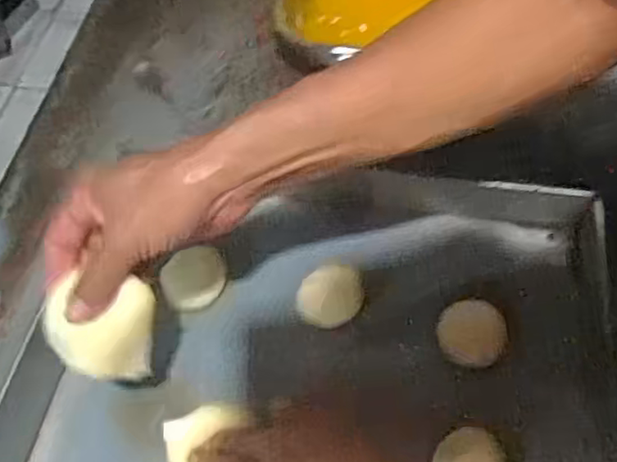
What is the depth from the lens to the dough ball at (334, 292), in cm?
54.3
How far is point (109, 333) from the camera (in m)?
0.38
